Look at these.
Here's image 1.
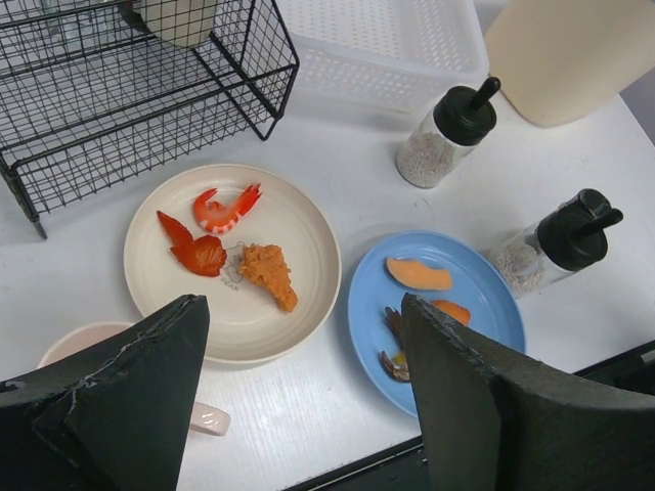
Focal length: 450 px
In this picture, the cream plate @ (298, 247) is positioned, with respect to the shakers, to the left.
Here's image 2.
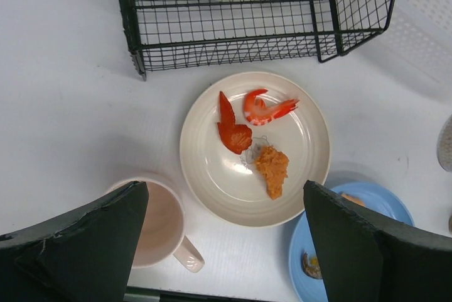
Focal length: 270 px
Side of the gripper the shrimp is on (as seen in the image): right
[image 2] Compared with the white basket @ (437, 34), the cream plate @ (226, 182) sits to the left in the photo.
